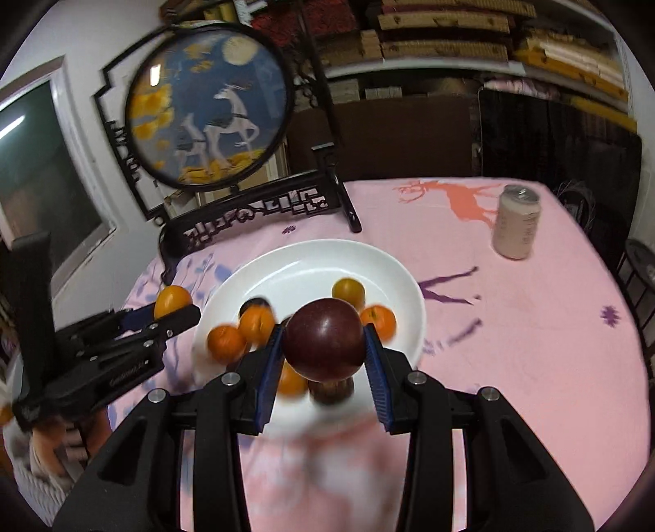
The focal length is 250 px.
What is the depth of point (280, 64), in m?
0.29
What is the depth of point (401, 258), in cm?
33.0
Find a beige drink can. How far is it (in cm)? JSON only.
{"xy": [517, 223], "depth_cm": 24.3}
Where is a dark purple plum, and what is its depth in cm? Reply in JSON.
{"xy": [324, 344], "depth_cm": 10.4}
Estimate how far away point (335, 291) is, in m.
0.27
